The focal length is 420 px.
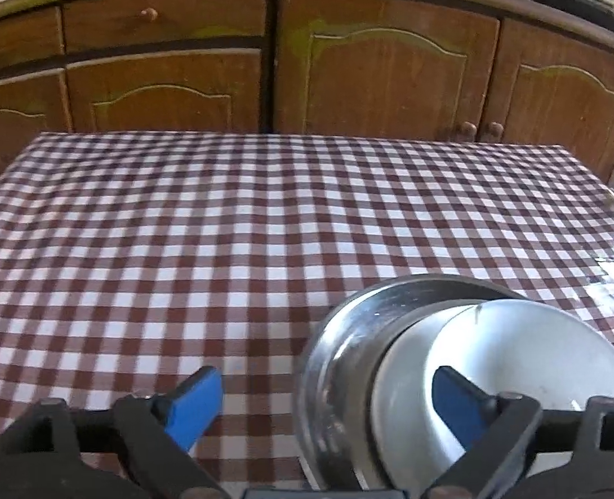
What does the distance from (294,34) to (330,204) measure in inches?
14.37

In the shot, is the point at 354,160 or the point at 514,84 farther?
the point at 514,84

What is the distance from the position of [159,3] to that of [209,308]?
21.73 inches

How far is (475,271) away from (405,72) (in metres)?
0.437

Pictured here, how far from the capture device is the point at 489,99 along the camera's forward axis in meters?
0.685

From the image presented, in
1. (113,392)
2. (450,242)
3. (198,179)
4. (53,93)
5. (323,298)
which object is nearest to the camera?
(113,392)

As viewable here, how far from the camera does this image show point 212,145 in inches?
20.96

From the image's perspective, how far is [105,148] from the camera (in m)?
0.520

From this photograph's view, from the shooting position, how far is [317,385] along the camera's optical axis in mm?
223

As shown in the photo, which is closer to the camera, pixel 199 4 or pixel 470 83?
pixel 199 4

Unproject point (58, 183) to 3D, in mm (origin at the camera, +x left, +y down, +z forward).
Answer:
(301, -84, 440)

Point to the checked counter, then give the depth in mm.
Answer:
[228, 243], 371 mm

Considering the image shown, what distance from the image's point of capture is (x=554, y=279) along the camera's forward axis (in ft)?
1.201

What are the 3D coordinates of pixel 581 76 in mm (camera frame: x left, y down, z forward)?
(-530, -351, 642)

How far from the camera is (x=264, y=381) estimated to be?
0.265 m

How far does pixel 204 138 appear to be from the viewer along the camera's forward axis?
1.820 ft

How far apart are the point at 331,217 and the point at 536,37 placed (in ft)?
1.841

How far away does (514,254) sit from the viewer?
39.1cm
